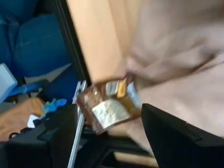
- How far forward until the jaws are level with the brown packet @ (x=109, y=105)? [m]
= 0.128
